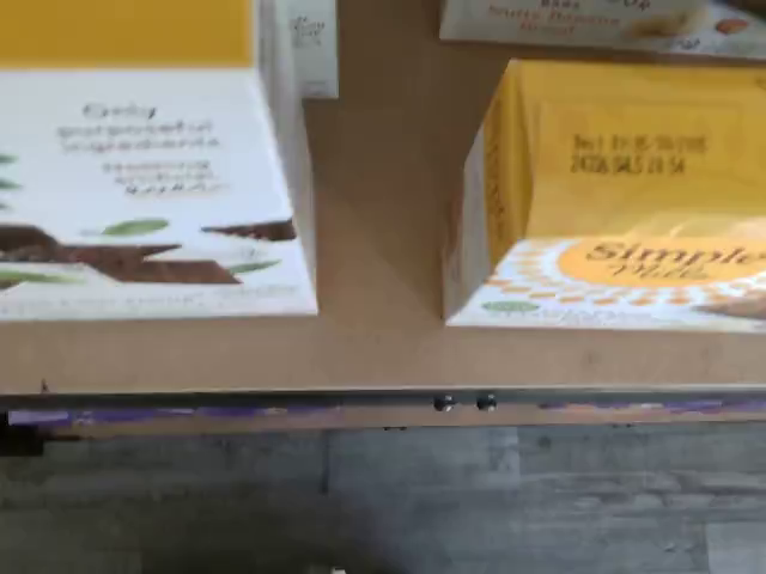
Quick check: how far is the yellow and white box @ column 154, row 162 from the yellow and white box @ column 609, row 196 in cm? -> 9.8 centimetres.
